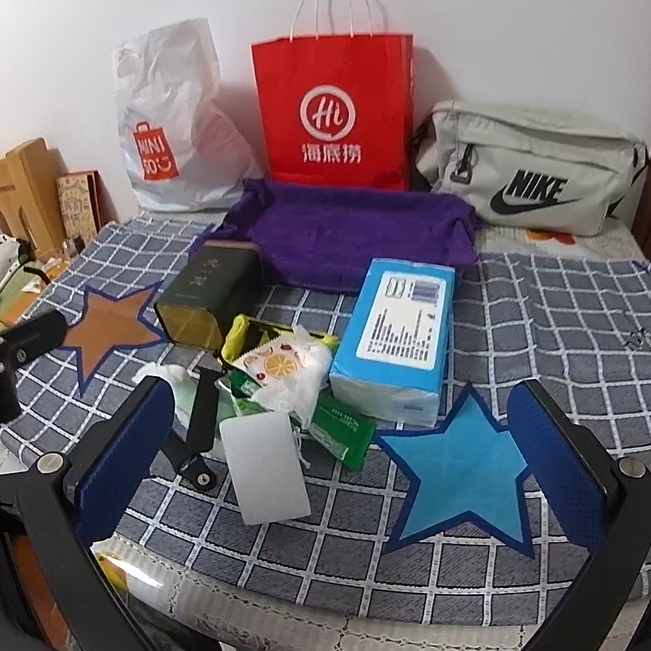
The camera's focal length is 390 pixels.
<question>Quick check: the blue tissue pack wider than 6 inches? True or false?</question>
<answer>false</answer>
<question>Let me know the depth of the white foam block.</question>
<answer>9.7 inches</answer>
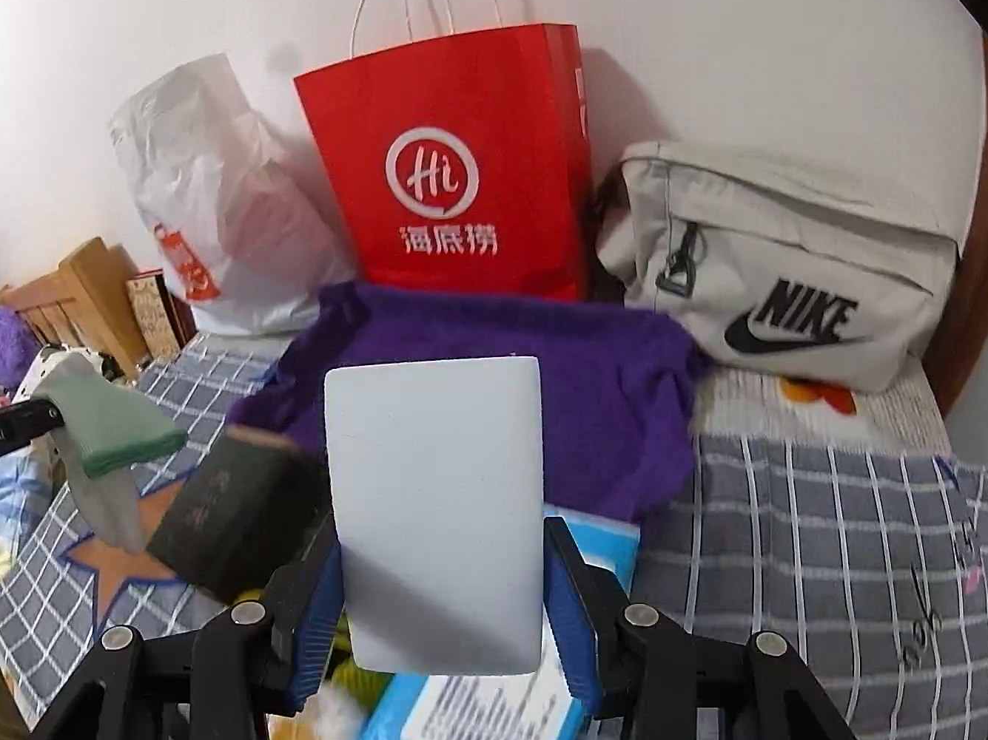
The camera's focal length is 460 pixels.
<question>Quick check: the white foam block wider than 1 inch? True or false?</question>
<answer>true</answer>
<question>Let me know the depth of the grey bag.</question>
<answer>10.2 inches</answer>
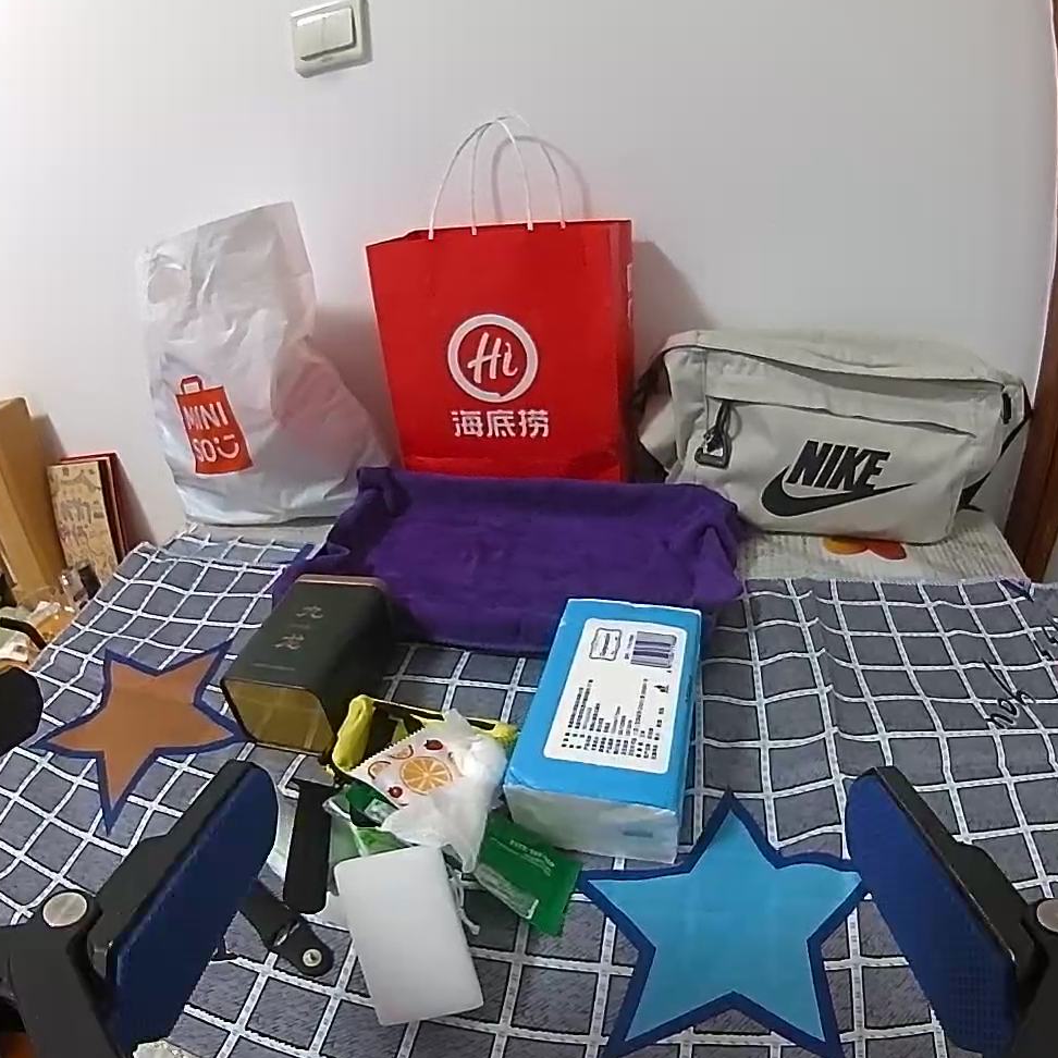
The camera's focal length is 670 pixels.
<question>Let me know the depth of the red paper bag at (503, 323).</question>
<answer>22.4 inches</answer>
